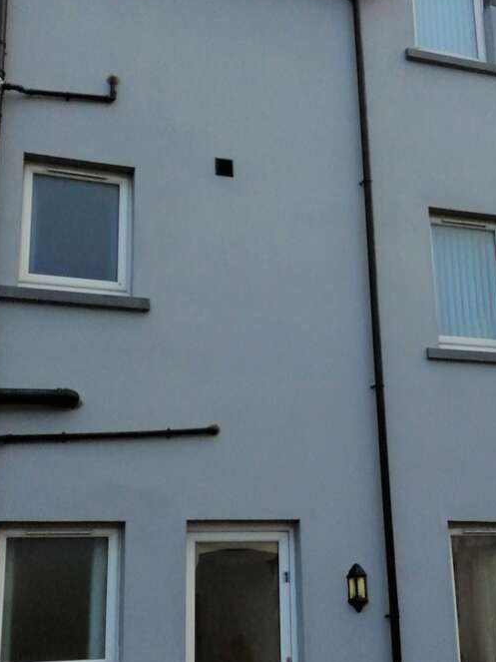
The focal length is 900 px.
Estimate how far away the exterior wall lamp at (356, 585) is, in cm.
705.6
